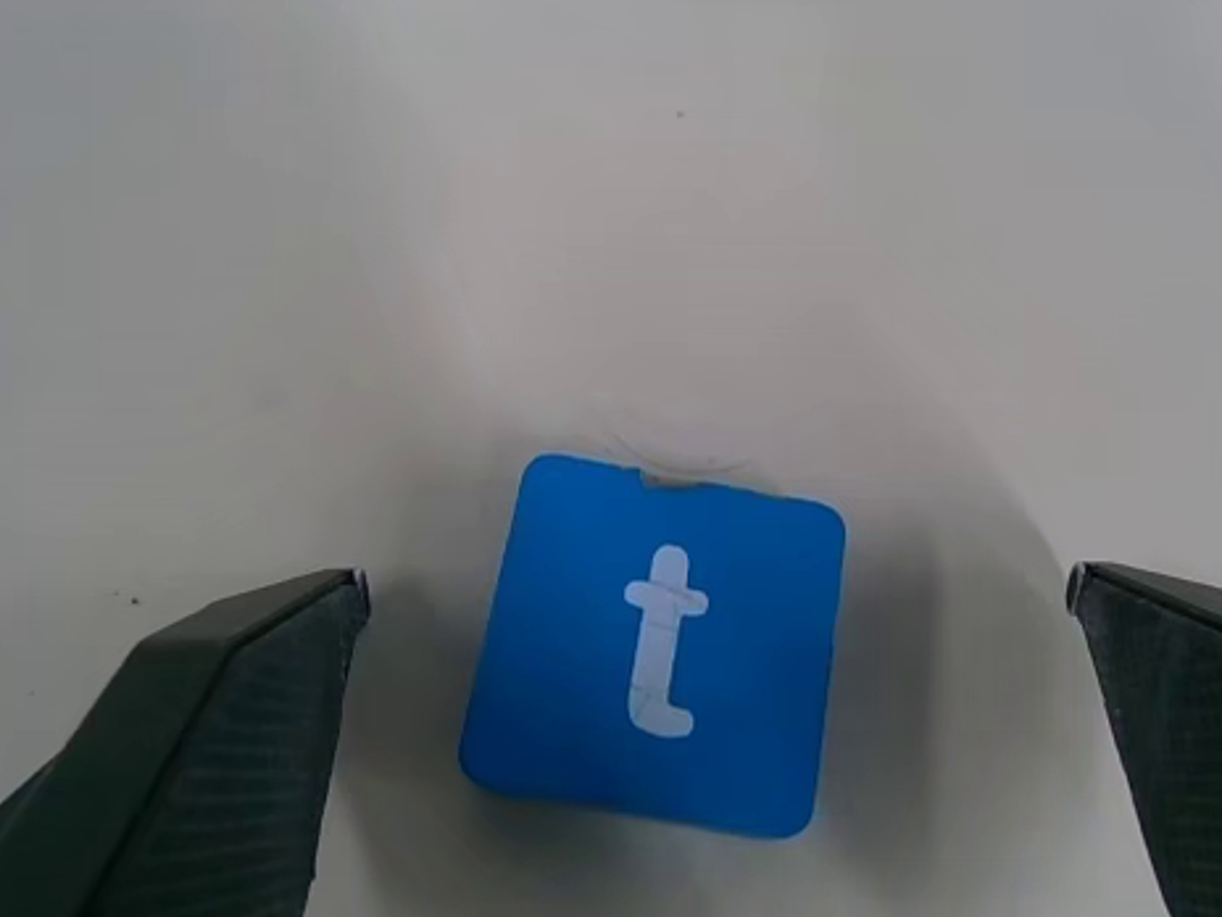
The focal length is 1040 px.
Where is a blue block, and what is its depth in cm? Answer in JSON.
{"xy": [654, 665], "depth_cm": 9.4}
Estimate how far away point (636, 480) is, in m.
0.099
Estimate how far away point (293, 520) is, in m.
0.108
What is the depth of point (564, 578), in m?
0.096
